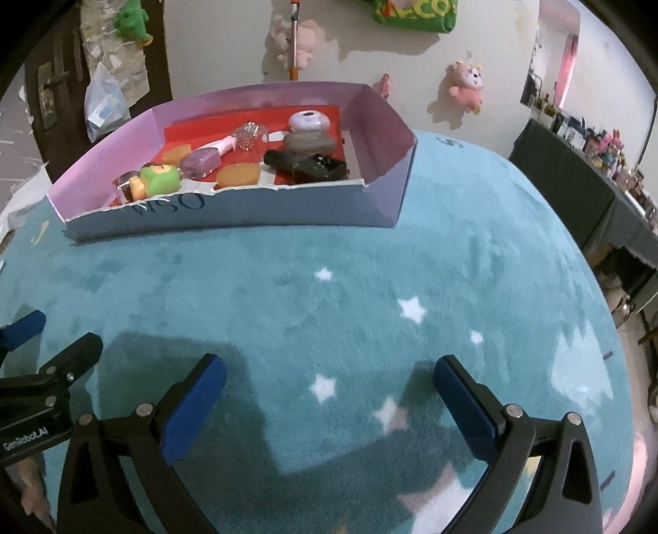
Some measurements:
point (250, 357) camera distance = 5 inches
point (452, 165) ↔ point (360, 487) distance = 12 inches
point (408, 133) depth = 5 inches
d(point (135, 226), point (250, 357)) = 6 inches
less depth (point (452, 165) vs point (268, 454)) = point (268, 454)
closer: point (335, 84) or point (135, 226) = point (135, 226)
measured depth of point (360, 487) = 3 inches
